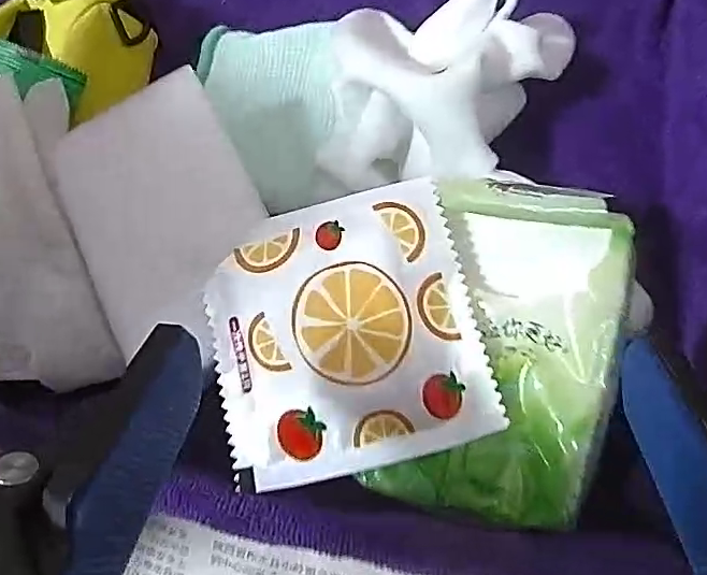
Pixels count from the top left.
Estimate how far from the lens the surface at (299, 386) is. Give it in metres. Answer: It's 0.148 m away.
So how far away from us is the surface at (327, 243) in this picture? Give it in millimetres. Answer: It's 157 mm away.
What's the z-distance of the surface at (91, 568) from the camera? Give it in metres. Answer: Its depth is about 0.075 m.
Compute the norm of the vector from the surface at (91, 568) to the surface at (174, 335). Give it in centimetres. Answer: Looks like 4.8 cm.
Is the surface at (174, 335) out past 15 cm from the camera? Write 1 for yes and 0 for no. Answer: 0
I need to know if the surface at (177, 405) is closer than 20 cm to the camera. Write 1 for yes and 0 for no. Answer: 1
